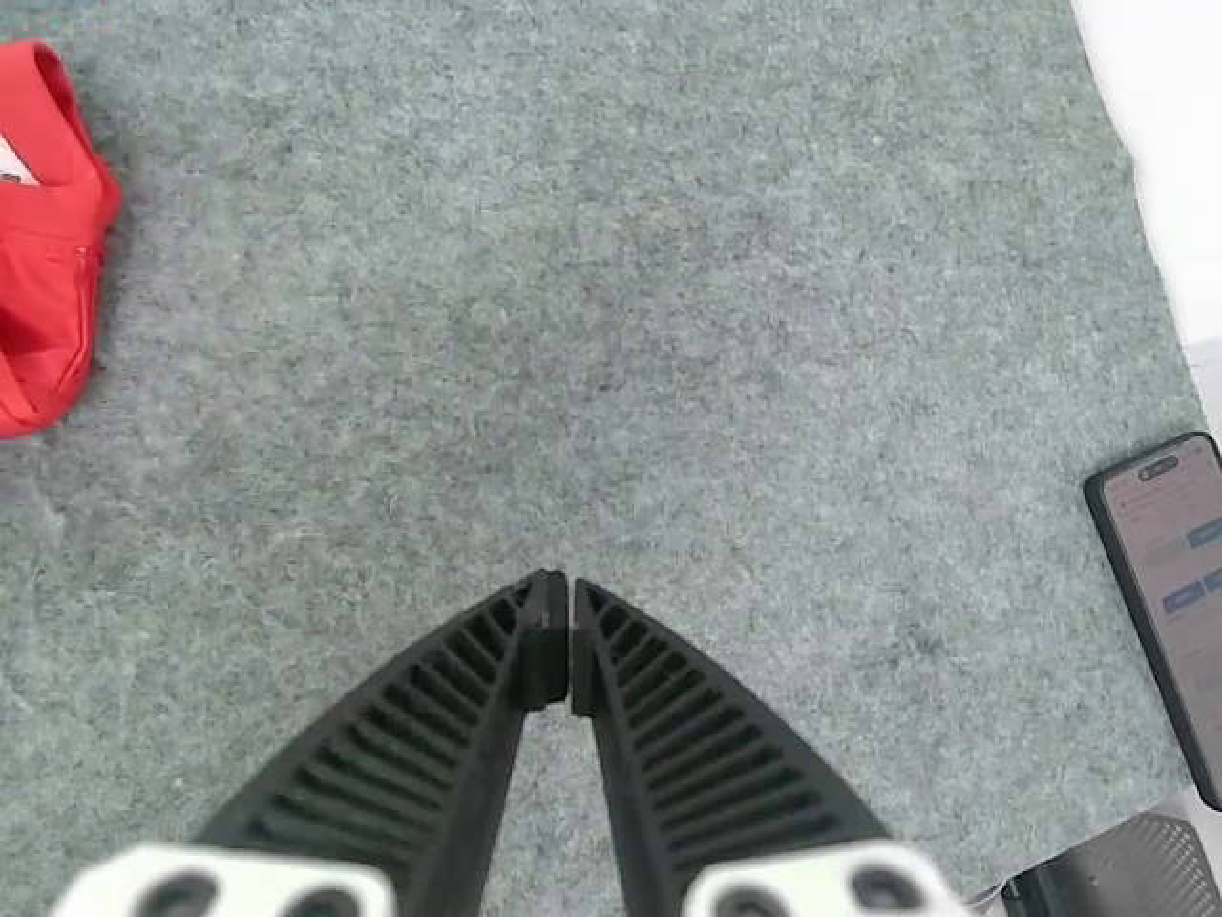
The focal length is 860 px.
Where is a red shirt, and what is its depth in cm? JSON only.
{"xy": [52, 224], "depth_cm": 25.9}
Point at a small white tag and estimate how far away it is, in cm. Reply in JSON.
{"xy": [14, 170], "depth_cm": 25.4}
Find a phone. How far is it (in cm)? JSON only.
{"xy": [1156, 505], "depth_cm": 40.0}
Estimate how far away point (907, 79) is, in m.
0.405
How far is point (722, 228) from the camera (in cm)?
36.2
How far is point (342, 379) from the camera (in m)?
0.304
